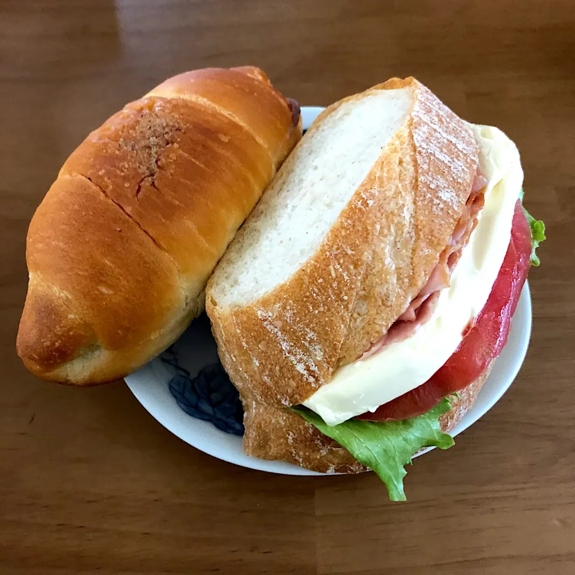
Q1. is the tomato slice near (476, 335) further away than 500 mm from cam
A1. no

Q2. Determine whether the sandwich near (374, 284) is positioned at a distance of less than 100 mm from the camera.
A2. no

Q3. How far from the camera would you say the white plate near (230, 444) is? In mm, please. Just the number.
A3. 271

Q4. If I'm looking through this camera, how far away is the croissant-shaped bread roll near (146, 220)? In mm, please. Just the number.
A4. 256

